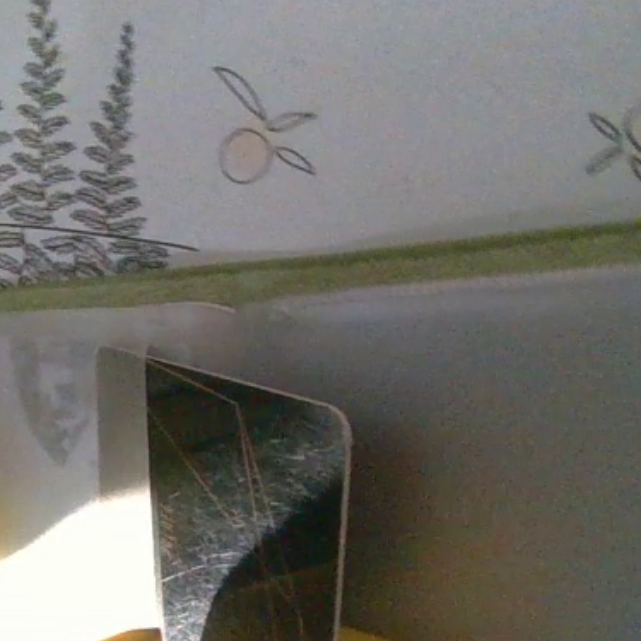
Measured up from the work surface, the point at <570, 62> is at 0.0 centimeters.
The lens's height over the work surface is 8.9 centimeters.
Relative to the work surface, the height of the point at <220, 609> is 2.0 centimeters.
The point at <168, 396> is 1.8 centimeters above the work surface.
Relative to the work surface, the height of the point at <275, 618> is 2.0 centimeters.
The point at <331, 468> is 1.9 centimeters above the work surface.
